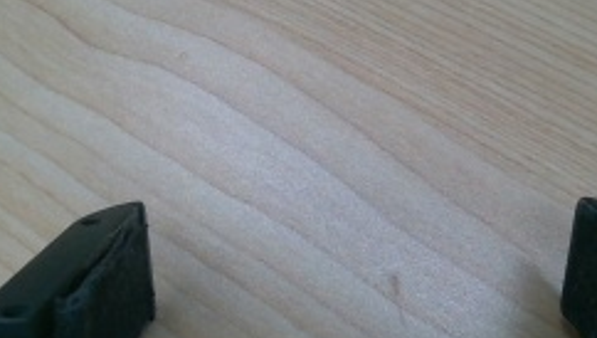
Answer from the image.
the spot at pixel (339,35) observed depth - 13.8 cm
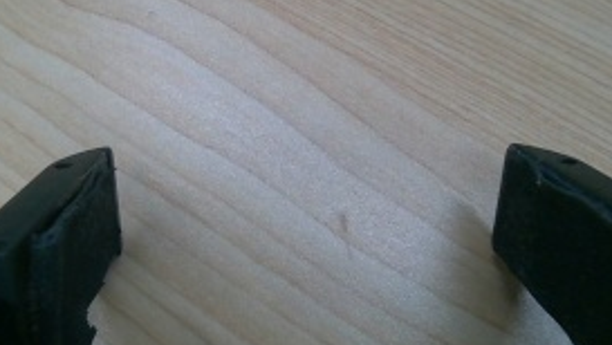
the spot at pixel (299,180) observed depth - 11.0 cm
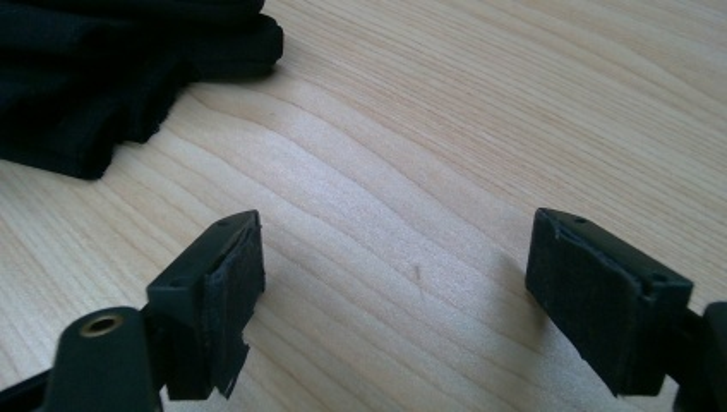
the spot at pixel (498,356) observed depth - 9.5 cm
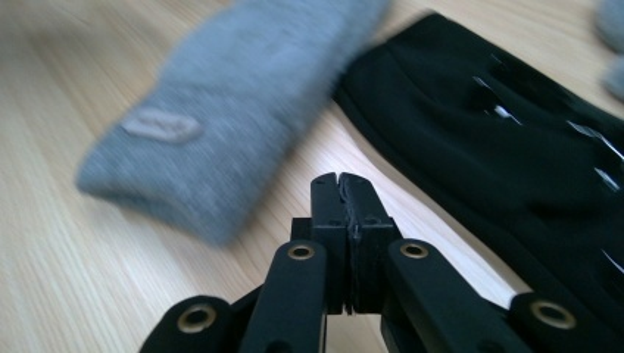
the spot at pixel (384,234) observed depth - 7.5 cm
